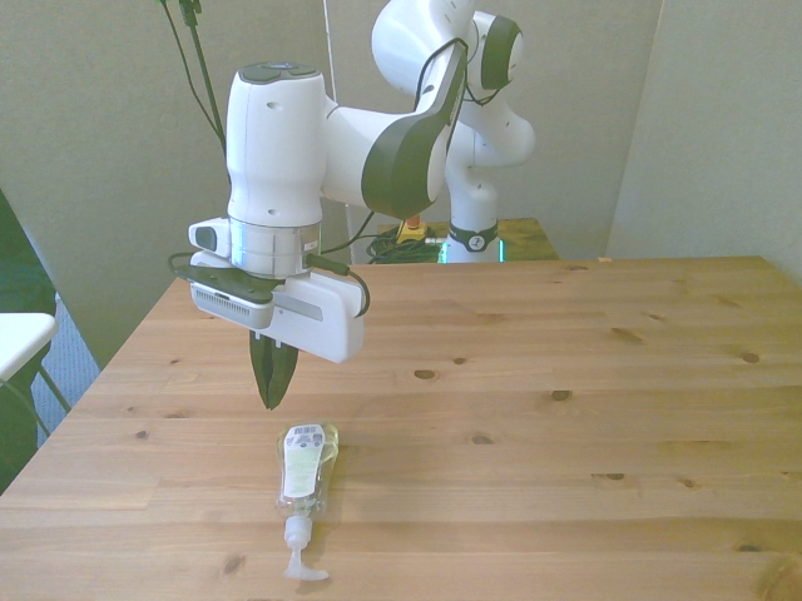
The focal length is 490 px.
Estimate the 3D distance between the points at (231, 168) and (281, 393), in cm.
25.4
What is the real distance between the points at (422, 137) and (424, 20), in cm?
21.1
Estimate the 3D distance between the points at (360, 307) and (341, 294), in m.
0.022
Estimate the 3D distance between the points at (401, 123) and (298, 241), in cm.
14.4
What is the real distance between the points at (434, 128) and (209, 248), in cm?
24.3
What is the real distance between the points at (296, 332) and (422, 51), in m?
0.346
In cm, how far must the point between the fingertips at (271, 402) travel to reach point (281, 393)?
1.7
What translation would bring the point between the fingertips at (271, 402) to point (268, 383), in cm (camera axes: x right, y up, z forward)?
0.4, 2.6, -2.5
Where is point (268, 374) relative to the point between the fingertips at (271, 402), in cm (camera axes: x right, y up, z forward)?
0.5, 3.6, -3.0
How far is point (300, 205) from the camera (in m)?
0.434
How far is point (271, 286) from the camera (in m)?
0.464
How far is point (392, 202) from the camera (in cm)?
46.2
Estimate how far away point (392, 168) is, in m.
0.443
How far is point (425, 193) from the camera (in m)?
0.466
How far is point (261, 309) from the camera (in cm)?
49.1
